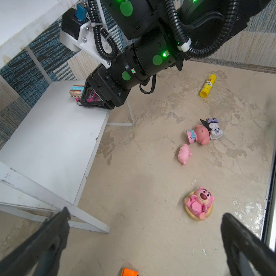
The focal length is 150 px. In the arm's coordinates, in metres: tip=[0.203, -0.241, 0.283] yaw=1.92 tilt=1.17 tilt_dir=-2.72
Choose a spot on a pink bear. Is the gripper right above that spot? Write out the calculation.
Pink bear: pixel (199, 203)
Going straight down, the gripper lands at: (168, 256)
Error right in the picture: about 0.073 m
Error up in the picture: about 0.079 m
Picture right, in the arm's axes = (cos(yaw), sin(yaw)) = (cos(1.92), sin(1.92)) = (-0.342, 0.940)
Picture up, in the arm's axes = (-sin(yaw), cos(yaw)) = (-0.940, -0.342)
Move = error right * picture right + error up * picture up = 0.073 * (-0.342, 0.940) + 0.079 * (-0.940, -0.342) = (-0.099, 0.042) m
Target = tip + move = (0.203, -0.241) + (-0.099, 0.042) = (0.104, -0.199) m
Length of the move = sqrt((-0.099)^2 + 0.042^2) = 0.108 m
Lined up (within 0.02 m)? 0.108 >= 0.02, so no
